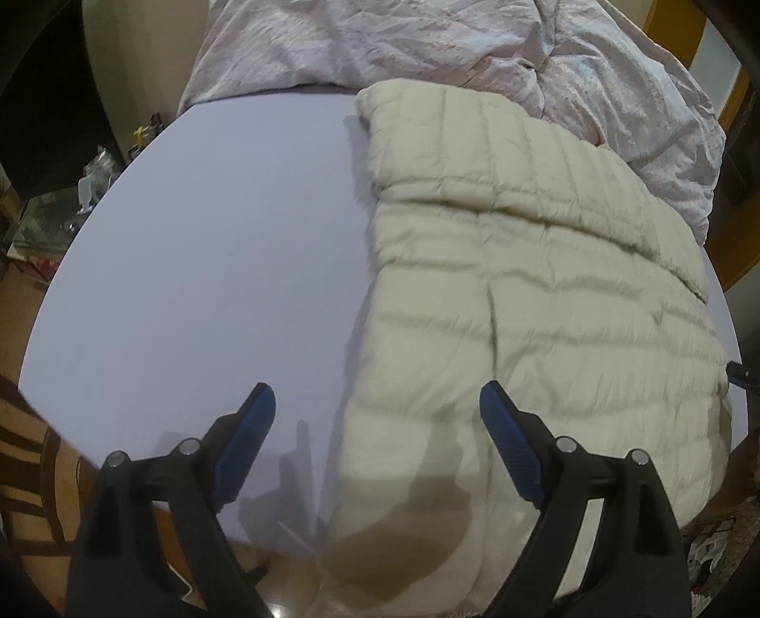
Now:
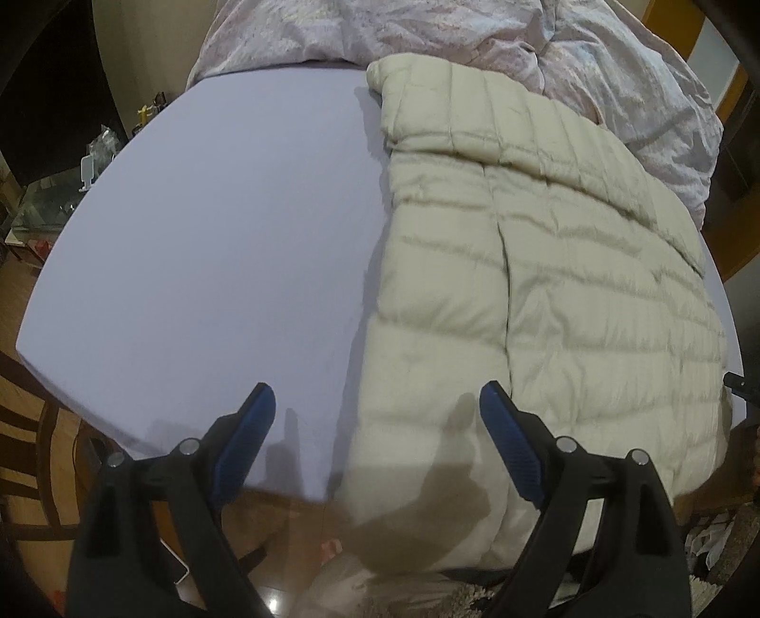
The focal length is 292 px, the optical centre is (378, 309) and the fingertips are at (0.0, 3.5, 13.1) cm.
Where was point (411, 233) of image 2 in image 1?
[393, 306]
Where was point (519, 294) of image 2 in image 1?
[506, 368]
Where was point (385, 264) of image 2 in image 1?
[365, 342]
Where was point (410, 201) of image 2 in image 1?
[395, 263]
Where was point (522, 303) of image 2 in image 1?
[508, 376]
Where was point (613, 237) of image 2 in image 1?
[613, 283]
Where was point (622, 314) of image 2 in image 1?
[616, 372]
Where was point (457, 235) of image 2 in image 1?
[443, 304]
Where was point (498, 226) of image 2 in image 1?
[489, 288]
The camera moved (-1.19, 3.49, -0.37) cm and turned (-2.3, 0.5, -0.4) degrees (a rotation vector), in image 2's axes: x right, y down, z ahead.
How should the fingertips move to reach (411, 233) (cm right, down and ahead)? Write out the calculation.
Same point in image 1: (393, 306)
Lens distortion: small
Corrected for the turn = (393, 306) rotated by (2.3, -0.5, 0.4) degrees = (391, 294)
Shift in y = 294 - 233 = 61 px
Pixels from centre = 294 - 309 = -15 px
Depth = (focal length * move down - pixels from centre * move ahead) / shift = (292 * 3.49 - (-15) * (-0.37)) / 61 = (1019.08 - 5.55) / 61 = 1013.53 / 61 = 16.6 cm
Right of the camera = (x - centre x) * depth / focal length = (411 - 378) * 16.6 / 292 = 1.9 cm
Down from the camera = (y - centre y) * depth / focal length = (233 - 309) * 16.6 / 292 = -4.3 cm
Offset = (right, down, depth) - fingertips = (1.9, -4.3, 16.6) - (0.0, 3.5, 13.1) = (1.9, -7.8, 3.5) cm
Between the fingers? no
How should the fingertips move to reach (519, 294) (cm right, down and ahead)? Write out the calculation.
Same point in image 1: (506, 368)
Lens distortion: too large to triangulate
Estimated depth ~ 15.2 cm
Right of the camera ~ 8.0 cm
Down from the camera ~ -0.9 cm
Offset = (right, down, depth) - fingertips = (8.0, -0.9, 15.2) - (0.0, 3.5, 13.1) = (8.0, -4.4, 2.1) cm
Between the fingers? no
